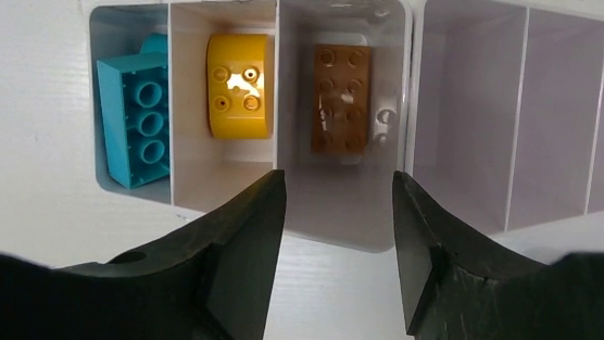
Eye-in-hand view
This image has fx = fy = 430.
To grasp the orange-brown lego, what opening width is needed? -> 3.2 centimeters
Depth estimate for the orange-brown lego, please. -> 25.6 centimeters
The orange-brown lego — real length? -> 6.6 centimeters
